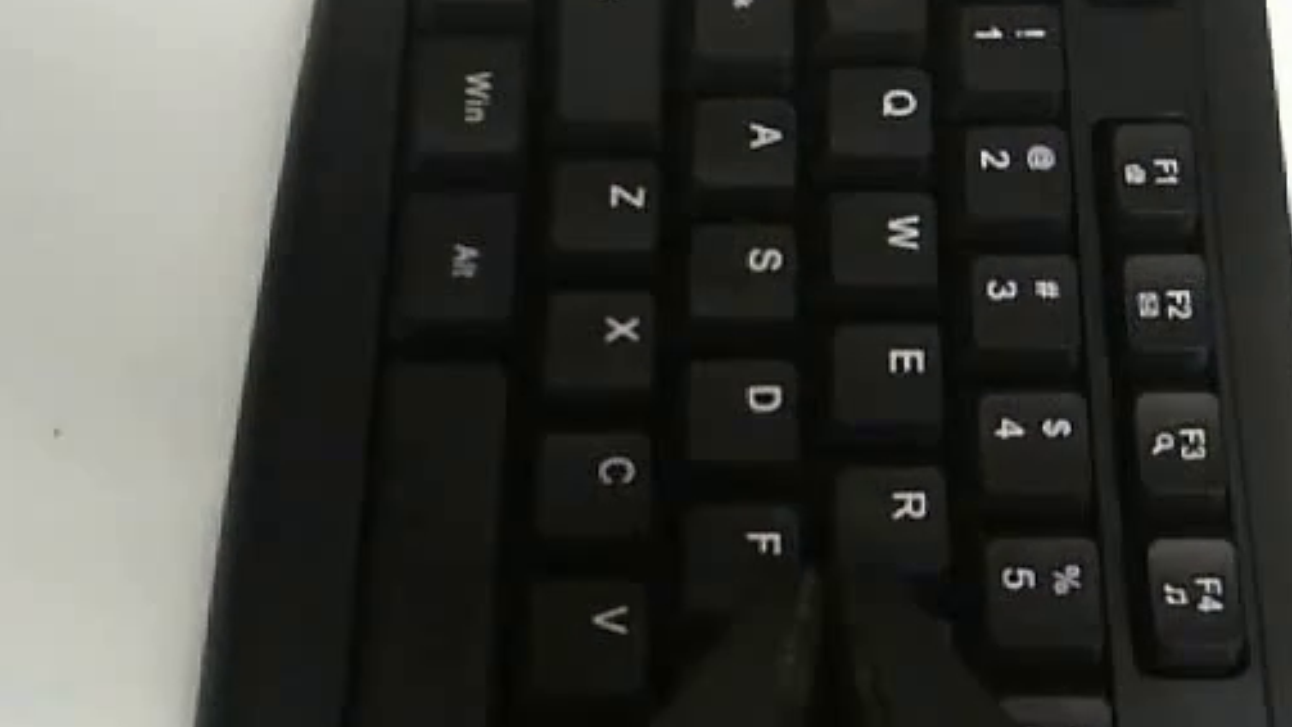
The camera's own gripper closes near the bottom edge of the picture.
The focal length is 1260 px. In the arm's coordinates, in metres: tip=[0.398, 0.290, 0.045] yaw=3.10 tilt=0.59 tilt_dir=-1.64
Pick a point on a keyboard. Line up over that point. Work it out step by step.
Keyboard: at (753, 224)
Going straight down, the gripper lands at: (813, 709)
Gap right in the picture ~ -0.009 m
Gap up in the picture ~ 0.064 m
Picture right, in the arm's axes = (cos(yaw), sin(yaw)) = (cos(3.10), sin(3.10)) = (-0.999, 0.042)
Picture up, in the arm's axes = (-sin(yaw), cos(yaw)) = (-0.042, -0.999)
Move = gap right * picture right + gap up * picture up = -0.009 * (-0.999, 0.042) + 0.064 * (-0.042, -0.999) = (0.006, -0.064) m
Target = tip + move = (0.398, 0.290) + (0.006, -0.064) = (0.404, 0.226) m
Length of the move = sqrt(0.006**2 + (-0.064)**2) = 0.064 m
Lined up before moving (within 0.02 m)? 0.064 >= 0.02, so no
